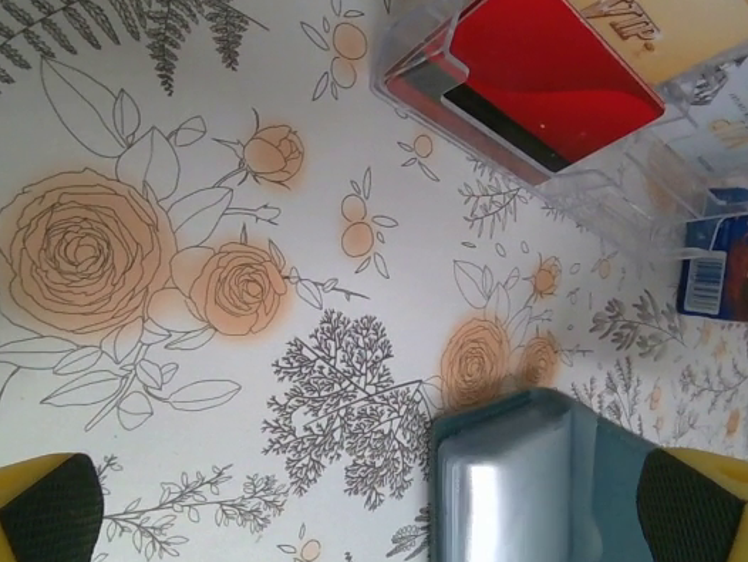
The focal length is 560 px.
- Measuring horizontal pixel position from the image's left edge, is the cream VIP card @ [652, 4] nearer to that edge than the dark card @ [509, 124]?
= no
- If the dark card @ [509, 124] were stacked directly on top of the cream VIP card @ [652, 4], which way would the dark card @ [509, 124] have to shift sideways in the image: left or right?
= right
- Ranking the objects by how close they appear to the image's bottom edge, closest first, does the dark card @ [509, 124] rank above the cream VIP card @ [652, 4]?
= yes
